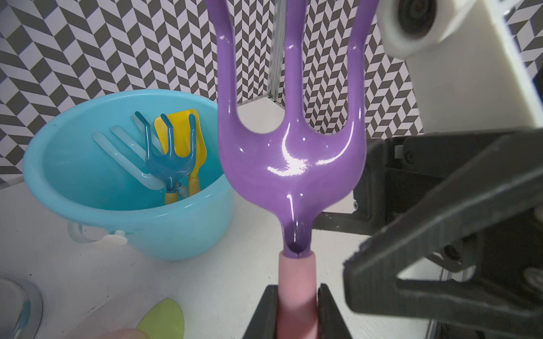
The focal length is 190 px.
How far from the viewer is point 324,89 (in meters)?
0.62

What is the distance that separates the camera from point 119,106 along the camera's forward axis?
274 millimetres

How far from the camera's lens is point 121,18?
1.165 ft

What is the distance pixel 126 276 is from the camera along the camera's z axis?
297 mm

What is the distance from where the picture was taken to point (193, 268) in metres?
0.32

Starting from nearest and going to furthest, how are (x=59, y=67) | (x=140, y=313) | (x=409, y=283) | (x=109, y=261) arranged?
1. (x=409, y=283)
2. (x=140, y=313)
3. (x=109, y=261)
4. (x=59, y=67)

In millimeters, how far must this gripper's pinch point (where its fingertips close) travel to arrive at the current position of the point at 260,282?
265

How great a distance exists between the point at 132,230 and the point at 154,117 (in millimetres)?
198

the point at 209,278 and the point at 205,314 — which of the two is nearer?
the point at 205,314

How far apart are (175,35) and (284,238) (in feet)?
1.76

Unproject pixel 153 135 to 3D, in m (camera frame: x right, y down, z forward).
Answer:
(-0.209, -0.063, 0.307)

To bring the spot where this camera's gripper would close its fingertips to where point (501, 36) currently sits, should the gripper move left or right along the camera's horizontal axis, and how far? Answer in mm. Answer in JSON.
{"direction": "right", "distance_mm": 79}

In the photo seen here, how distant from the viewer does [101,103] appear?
257 mm

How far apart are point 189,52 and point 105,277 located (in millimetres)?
476

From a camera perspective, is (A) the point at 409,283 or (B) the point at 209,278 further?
(B) the point at 209,278

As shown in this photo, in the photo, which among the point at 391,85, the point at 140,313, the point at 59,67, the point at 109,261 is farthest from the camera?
the point at 391,85

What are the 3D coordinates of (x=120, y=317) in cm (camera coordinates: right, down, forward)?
(-22.9, 18.5, 26.8)

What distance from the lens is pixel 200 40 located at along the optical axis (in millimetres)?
477

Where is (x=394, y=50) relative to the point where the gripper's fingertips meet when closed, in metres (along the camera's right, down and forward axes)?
(0.057, -0.111, 0.002)

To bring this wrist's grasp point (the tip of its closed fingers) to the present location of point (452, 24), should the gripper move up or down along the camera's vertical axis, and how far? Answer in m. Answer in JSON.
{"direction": "up", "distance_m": 0.108}

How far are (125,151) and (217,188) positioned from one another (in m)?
0.19

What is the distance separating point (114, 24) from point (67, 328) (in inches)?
18.31

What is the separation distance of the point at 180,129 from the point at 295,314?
32.4cm

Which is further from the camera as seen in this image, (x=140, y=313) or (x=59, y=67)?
(x=59, y=67)

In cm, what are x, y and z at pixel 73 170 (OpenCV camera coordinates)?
(-23.9, -0.7, 21.7)

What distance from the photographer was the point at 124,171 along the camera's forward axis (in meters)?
0.30

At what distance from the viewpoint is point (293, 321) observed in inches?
3.02
